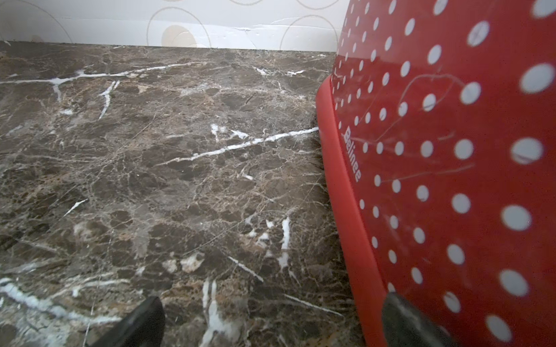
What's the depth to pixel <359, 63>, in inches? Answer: 6.2 inches
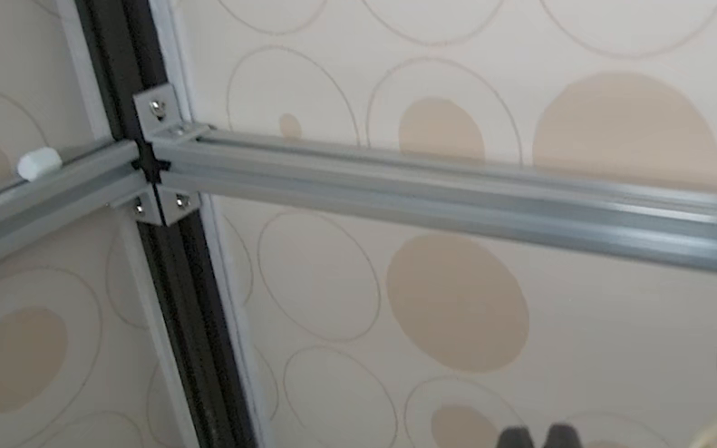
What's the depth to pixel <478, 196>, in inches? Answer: 13.3 inches
